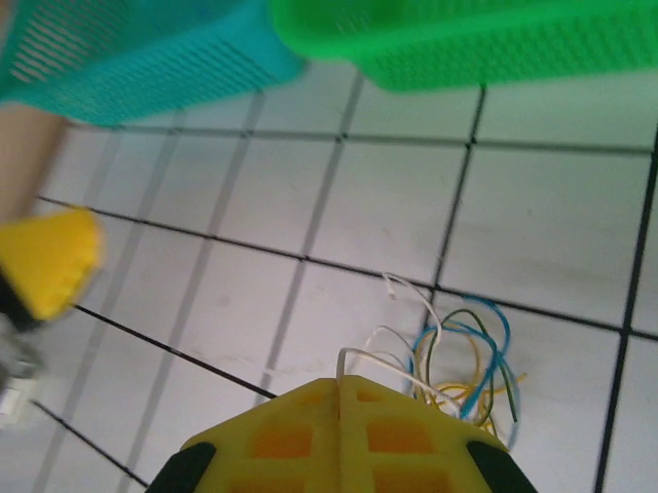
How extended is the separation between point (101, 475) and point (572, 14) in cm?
43.8

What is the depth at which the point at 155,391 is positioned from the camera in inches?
13.10

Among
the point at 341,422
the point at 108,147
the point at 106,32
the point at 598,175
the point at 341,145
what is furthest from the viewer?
the point at 106,32

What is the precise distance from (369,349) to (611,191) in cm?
16.7

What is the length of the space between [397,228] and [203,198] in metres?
0.189

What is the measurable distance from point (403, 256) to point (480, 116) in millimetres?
107

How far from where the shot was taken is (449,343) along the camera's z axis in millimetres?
241

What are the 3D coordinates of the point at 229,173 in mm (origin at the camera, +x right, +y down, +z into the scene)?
(-89, -70, 364)

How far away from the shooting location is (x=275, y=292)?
0.307m

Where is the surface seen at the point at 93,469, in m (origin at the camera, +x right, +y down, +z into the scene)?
(-0.199, 0.185, 0.340)

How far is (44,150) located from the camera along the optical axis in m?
0.544

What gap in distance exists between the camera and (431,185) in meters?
0.274

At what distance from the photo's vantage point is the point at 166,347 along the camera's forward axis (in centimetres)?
34.1

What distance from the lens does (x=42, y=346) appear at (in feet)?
1.374

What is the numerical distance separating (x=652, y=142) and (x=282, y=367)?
0.862 feet

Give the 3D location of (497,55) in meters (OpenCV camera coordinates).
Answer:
(0.095, -0.109, 0.226)

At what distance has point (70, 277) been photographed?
0.214m

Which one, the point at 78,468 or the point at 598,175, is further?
the point at 78,468

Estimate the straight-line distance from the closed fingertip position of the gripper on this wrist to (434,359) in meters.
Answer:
0.164

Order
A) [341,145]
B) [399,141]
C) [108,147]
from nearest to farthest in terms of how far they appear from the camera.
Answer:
[399,141]
[341,145]
[108,147]

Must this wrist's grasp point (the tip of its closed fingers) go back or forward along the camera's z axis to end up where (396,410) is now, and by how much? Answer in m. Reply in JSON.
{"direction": "back", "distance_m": 0.019}

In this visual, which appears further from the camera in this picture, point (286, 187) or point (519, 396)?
point (286, 187)

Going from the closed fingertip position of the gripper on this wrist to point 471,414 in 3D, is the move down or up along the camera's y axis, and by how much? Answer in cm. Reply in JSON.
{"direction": "down", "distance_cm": 5.7}

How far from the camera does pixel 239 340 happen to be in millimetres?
309

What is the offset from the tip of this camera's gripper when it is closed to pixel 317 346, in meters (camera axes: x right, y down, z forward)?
(-0.010, 0.031, 0.186)

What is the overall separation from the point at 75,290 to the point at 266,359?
132 mm
